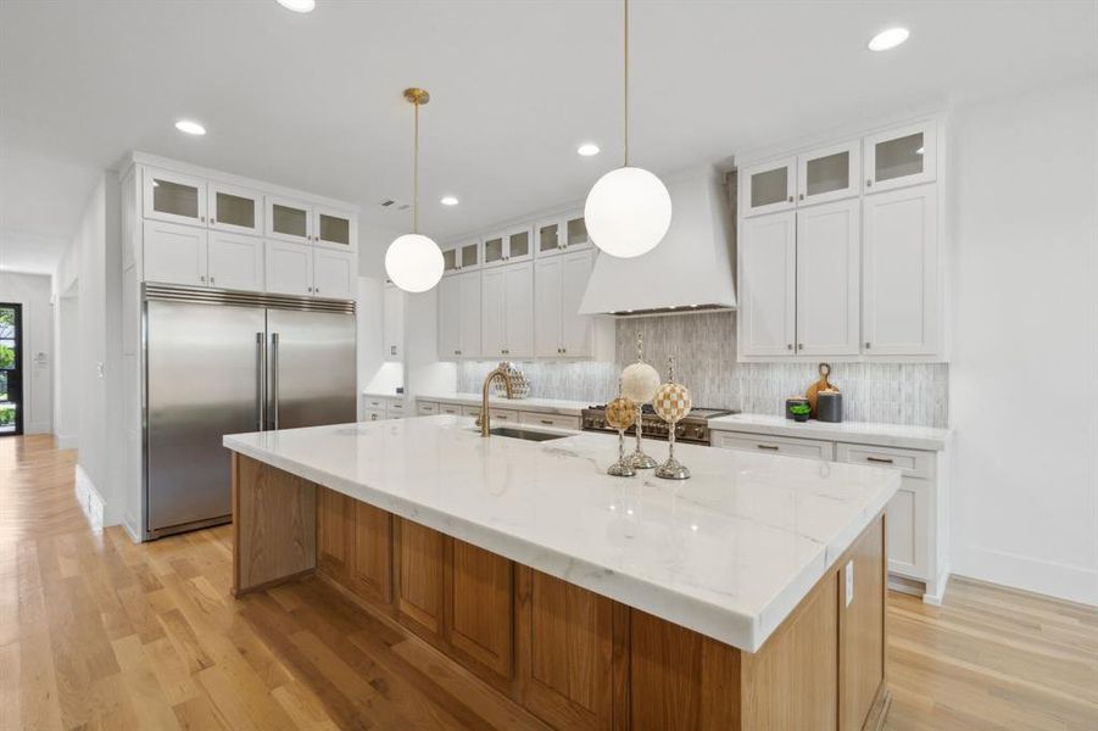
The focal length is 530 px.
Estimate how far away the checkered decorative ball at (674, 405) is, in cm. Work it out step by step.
Edge pixels: (672, 382), (672, 423)
Actual span ≈ 12.6 cm
Span in pixels = 423 − 382 = 41 px
Depth = focal length × actual span / span in pixels = 530 × 12.6 / 41 = 162.9 cm
